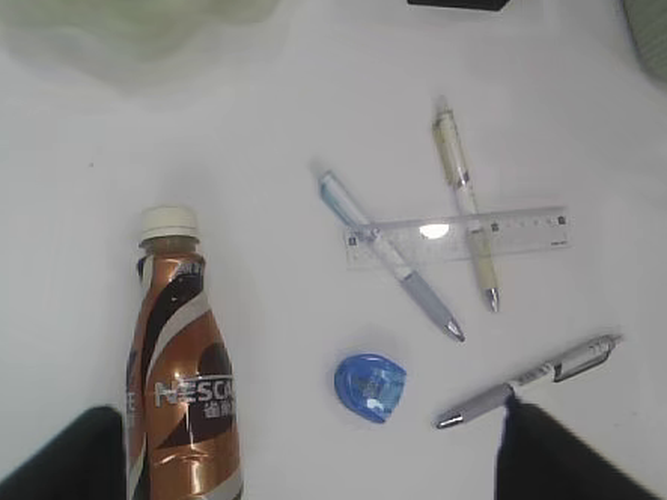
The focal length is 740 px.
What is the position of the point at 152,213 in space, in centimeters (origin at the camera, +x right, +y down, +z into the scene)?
(-9.9, -2.0, 40.0)

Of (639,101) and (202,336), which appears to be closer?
(202,336)

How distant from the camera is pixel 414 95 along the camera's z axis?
50.6 centimetres

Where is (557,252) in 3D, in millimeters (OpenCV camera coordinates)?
(153, 2, 514)

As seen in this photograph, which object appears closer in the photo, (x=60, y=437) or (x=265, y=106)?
(x=60, y=437)

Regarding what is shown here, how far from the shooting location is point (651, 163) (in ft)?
1.81

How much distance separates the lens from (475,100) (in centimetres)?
51.8

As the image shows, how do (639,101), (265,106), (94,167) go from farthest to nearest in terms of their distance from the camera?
1. (639,101)
2. (265,106)
3. (94,167)

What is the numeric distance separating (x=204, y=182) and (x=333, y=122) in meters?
0.10

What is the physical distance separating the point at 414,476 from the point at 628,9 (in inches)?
14.63

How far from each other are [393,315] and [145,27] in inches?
9.30

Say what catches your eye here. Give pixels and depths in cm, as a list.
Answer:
- Nescafe coffee bottle (184, 377): 37.2 cm

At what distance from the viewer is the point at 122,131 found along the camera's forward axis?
1.454ft

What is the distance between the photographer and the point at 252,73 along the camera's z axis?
47.5 centimetres

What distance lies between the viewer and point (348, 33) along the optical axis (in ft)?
1.64

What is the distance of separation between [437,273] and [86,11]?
27.2cm

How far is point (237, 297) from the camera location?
0.44 meters

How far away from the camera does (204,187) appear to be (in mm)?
451
